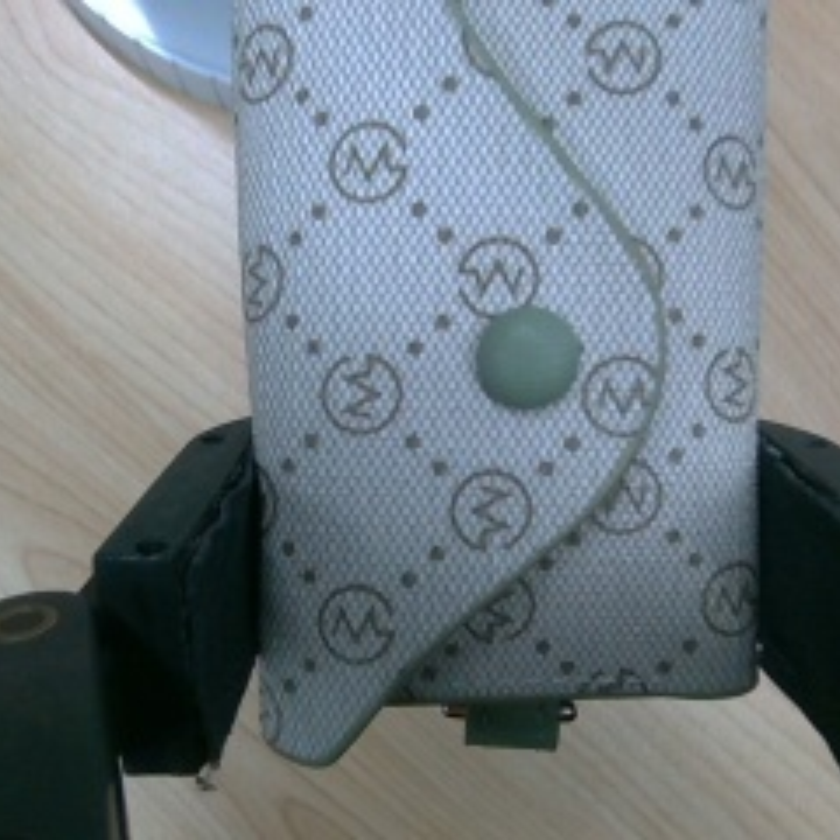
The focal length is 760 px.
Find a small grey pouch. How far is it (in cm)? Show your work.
Pixel: (502, 351)
Edge pixels: (253, 381), (754, 381)
Size in pixels = 754 − 253 = 501 px
Real size ≈ 5.3 cm
Depth = focal length × real size / size in pixels = 760 × 5.3 / 501 = 8.0 cm
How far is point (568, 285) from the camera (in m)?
0.08
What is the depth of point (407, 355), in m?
0.08
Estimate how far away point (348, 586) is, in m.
0.08
